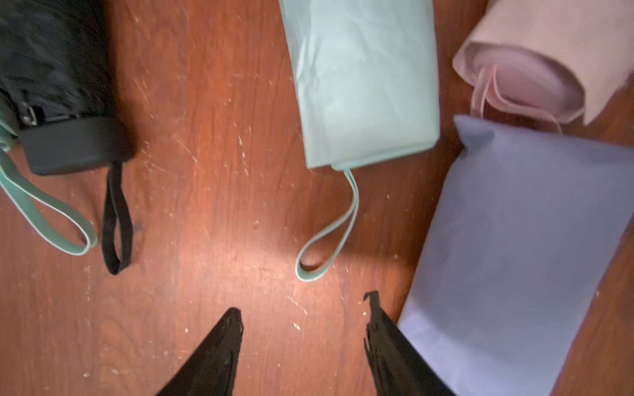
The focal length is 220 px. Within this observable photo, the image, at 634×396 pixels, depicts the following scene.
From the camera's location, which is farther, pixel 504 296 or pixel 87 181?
pixel 87 181

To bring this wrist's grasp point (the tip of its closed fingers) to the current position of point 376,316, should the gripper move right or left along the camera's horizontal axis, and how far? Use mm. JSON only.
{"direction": "right", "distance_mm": 26}

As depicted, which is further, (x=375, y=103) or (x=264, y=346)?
(x=264, y=346)

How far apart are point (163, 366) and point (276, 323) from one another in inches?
3.67

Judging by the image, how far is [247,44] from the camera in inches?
5.25

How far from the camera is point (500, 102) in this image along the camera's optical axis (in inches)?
4.61

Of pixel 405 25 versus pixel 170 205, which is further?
pixel 170 205

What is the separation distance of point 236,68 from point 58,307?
0.212 m

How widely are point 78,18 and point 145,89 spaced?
4.1 centimetres

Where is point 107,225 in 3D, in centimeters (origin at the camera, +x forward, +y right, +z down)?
(14.2, -12.8, 1.8)

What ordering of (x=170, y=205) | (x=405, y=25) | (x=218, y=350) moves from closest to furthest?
1. (x=218, y=350)
2. (x=405, y=25)
3. (x=170, y=205)

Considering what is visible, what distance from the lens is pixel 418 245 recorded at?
0.139 meters

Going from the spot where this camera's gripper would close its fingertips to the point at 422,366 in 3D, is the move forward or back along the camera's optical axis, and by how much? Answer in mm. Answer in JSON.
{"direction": "back", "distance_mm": 37}

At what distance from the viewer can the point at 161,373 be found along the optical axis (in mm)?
165

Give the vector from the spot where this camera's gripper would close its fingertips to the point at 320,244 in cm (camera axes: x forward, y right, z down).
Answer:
(4.9, 0.7, -2.1)

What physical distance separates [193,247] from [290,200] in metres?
0.074

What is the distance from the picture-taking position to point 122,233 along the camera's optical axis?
140 mm

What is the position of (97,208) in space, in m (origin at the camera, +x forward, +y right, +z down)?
(0.155, -0.147, 0.009)

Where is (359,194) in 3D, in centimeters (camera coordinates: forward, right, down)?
(13.9, 3.2, 0.0)

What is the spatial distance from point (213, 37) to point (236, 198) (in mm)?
92

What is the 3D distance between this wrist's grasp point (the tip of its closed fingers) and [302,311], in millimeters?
60

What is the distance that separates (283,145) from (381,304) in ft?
0.375

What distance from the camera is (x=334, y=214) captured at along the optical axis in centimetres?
14.1

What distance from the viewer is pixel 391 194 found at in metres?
0.137

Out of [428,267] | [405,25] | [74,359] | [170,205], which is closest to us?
[405,25]

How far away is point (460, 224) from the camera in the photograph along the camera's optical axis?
0.339 ft

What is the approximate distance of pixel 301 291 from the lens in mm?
149
